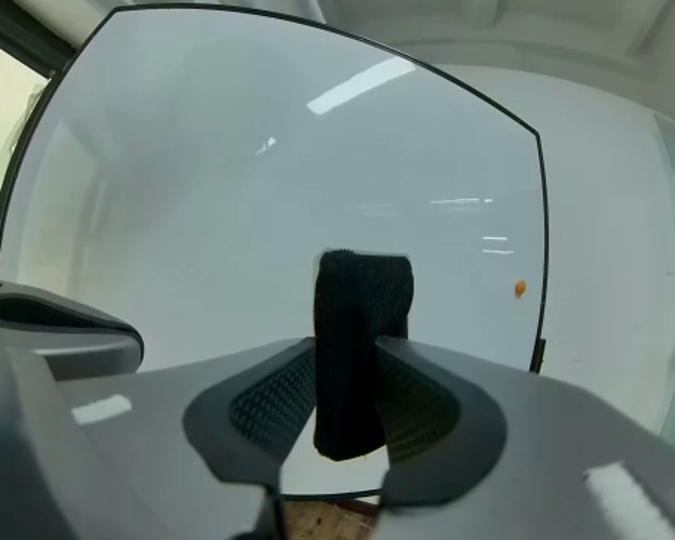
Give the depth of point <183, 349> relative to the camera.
278 mm.
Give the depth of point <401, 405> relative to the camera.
93 mm.
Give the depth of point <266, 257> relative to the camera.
299 mm.
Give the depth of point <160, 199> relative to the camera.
257 mm.
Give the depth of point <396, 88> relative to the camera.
336 mm.
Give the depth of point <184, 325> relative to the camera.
277 mm.
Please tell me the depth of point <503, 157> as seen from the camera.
413 mm.
